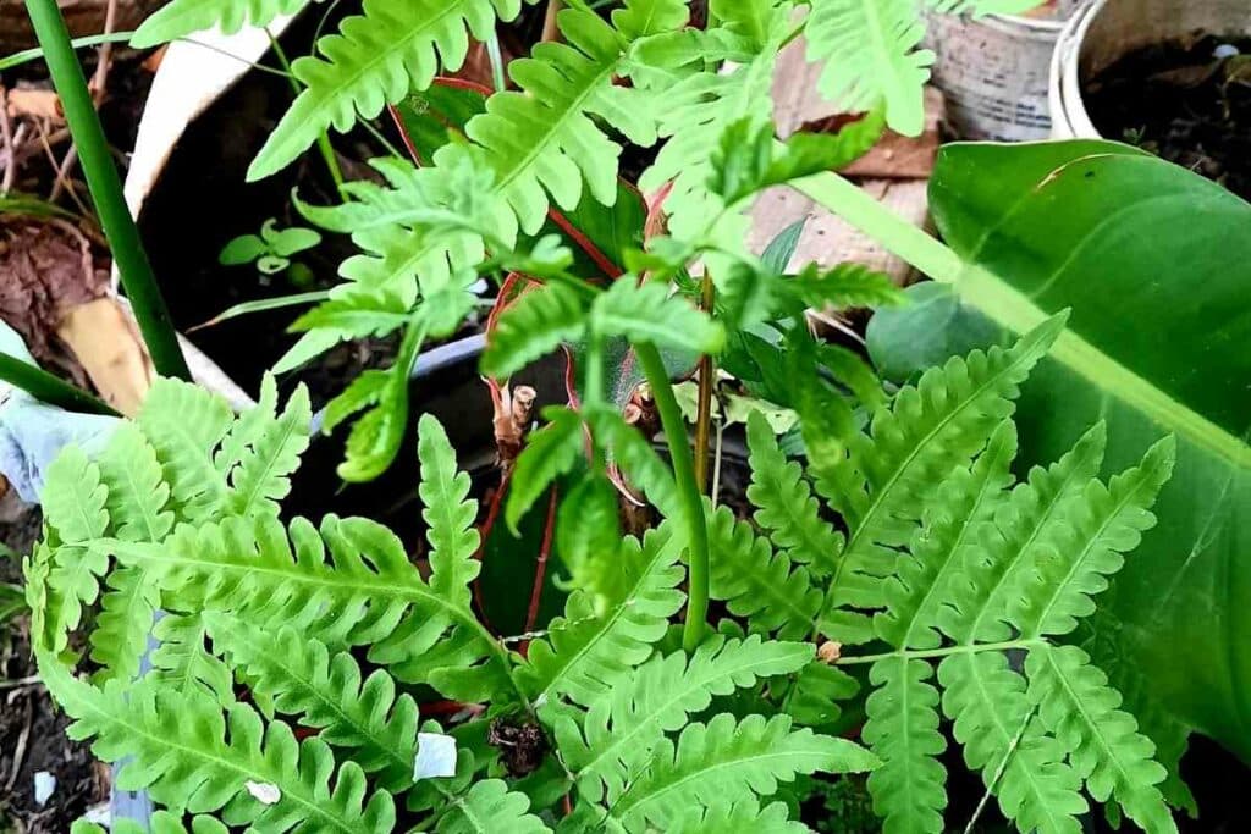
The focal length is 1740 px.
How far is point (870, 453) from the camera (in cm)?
69.6
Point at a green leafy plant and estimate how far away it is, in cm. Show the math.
Location: (271, 250)
Opposite edges: (218, 255), (320, 242)
Size in the image = √((320 − 218)² + (255 − 242)²) = 103 px
Real size ≈ 6.0 cm
Distance from the camera = focal length × real size / size in the image = 1740 × 6.0 / 103 = 101.4 cm
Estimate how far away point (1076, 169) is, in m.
0.78
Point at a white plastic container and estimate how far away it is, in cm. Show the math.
Location: (996, 72)
Opposite edges: (987, 15), (1006, 141)
Size in the image = √((1006 − 987)² + (141 − 15)²) = 127 px
Real size ≈ 7.8 cm
Distance from the camera = focal length × real size / size in the image = 1740 × 7.8 / 127 = 106.9 cm
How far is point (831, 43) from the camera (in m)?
0.59
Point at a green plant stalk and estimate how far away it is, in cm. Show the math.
Location: (684, 492)
Opposite edges: (655, 346), (696, 645)
Size in the image = √((696 − 655)² + (645 − 346)²) = 302 px
Real size ≈ 10.5 cm
Distance from the camera = focal length × real size / size in the image = 1740 × 10.5 / 302 = 60.5 cm
